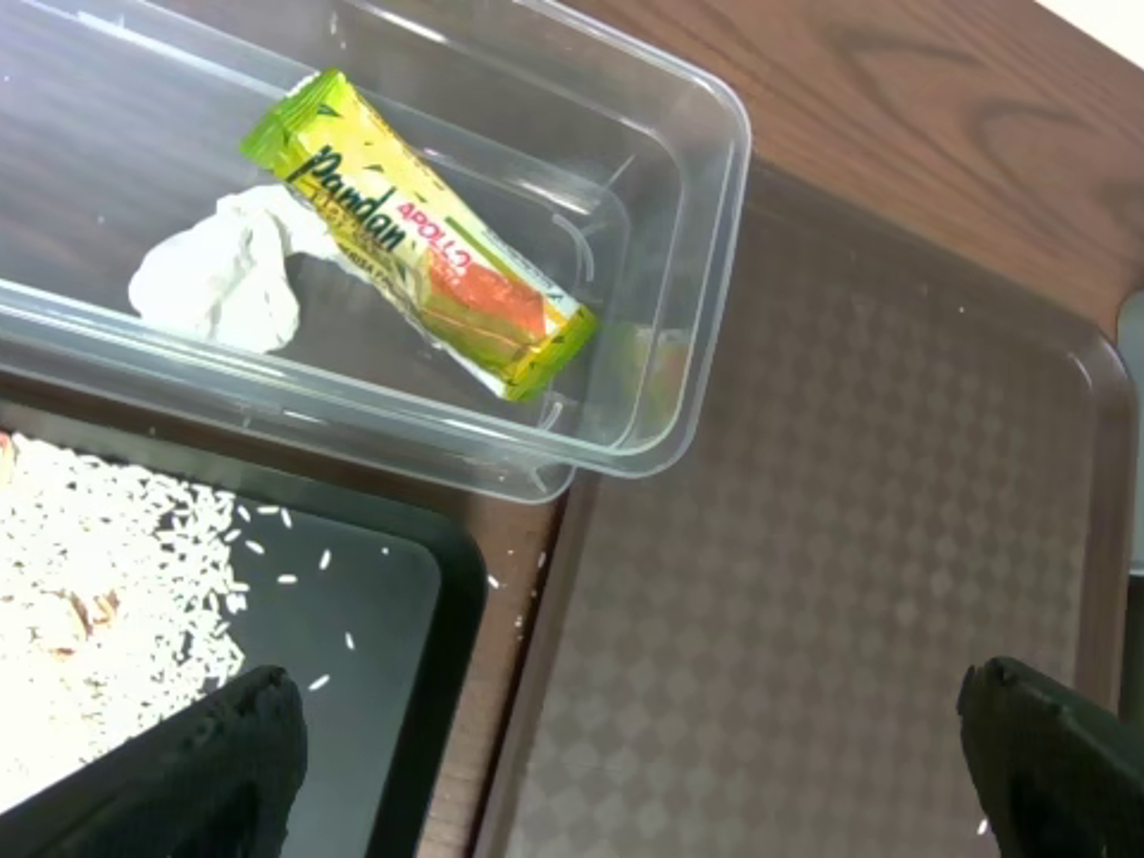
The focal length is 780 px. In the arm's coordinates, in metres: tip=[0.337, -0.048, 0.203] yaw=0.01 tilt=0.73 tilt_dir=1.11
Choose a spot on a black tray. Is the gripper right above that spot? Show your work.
Black tray: pixel (401, 594)
Where the gripper would land: (410, 614)
Offset right in the image ~ -0.003 m
Offset up in the image ~ 0.007 m
Image right, in the arm's axes = (cos(yaw), sin(yaw)) = (cos(0.01), sin(0.01)) = (1.000, 0.010)
Image up, in the arm's axes = (-sin(yaw), cos(yaw)) = (-0.010, 1.000)
Move = offset right * image right + offset up * image up = -0.003 * (1.000, 0.010) + 0.007 * (-0.010, 1.000) = (-0.003, 0.007) m
Goal = tip + move = (0.337, -0.048) + (-0.003, 0.007) = (0.334, -0.041) m
Distance to move = sqrt((-0.003)**2 + 0.007**2) = 0.008 m
Lined up (within 0.02 m)? 0.008 < 0.02, so yes
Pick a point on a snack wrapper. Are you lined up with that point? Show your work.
Snack wrapper: pixel (461, 284)
Where the gripper would land: (410, 614)
Offset right in the image ~ 0.010 m
Offset up in the image ~ 0.123 m
Image right, in the arm's axes = (cos(yaw), sin(yaw)) = (cos(0.01), sin(0.01)) = (1.000, 0.010)
Image up, in the arm's axes = (-sin(yaw), cos(yaw)) = (-0.010, 1.000)
Move = offset right * image right + offset up * image up = 0.010 * (1.000, 0.010) + 0.123 * (-0.010, 1.000) = (0.009, 0.123) m
Goal = tip + move = (0.337, -0.048) + (0.009, 0.123) = (0.346, 0.075) m
Distance to move = sqrt(0.009**2 + 0.123**2) = 0.123 m
Lined up (within 0.02 m)? 0.123 >= 0.02, so no
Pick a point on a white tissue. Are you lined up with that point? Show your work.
White tissue: pixel (210, 294)
Where the gripper would land: (410, 614)
Offset right in the image ~ -0.072 m
Offset up in the image ~ 0.103 m
Image right, in the arm's axes = (cos(yaw), sin(yaw)) = (cos(0.01), sin(0.01)) = (1.000, 0.010)
Image up, in the arm's axes = (-sin(yaw), cos(yaw)) = (-0.010, 1.000)
Move = offset right * image right + offset up * image up = -0.072 * (1.000, 0.010) + 0.103 * (-0.010, 1.000) = (-0.073, 0.102) m
Goal = tip + move = (0.337, -0.048) + (-0.073, 0.102) = (0.264, 0.054) m
Distance to move = sqrt((-0.073)**2 + 0.102**2) = 0.125 m
Lined up (within 0.02 m)? 0.125 >= 0.02, so no
